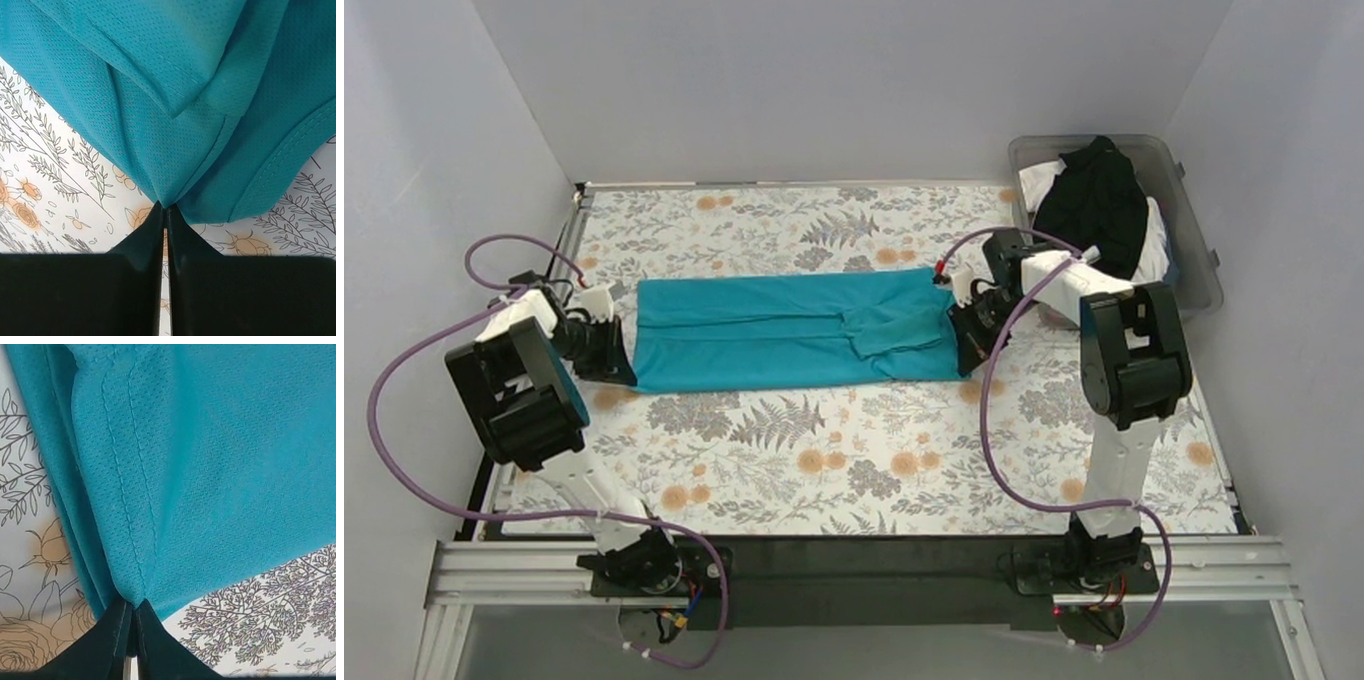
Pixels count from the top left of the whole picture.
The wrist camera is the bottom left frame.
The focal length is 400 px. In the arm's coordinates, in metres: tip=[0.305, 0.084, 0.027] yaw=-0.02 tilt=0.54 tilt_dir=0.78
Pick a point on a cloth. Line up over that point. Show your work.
Cloth: pixel (245, 440)
Where the gripper would land: (117, 583)
Gap right in the picture ≈ 0.050 m
Gap up in the picture ≈ 0.054 m
Picture right, in the arm's axes = (cos(yaw), sin(yaw)) = (cos(-0.02), sin(-0.02)) = (1.000, -0.020)
Picture up, in the arm's axes = (-sin(yaw), cos(yaw)) = (0.020, 1.000)
Move = gap right × picture right + gap up × picture up = 0.050 × (1.000, -0.020) + 0.054 × (0.020, 1.000) = (0.051, 0.053) m
Goal = tip + move = (0.305, 0.084) + (0.051, 0.053) = (0.356, 0.137) m
Distance to move = √(0.051² + 0.053²) = 0.074 m
Lined up already (within 0.02 m)? 0.074 ≥ 0.02, so no
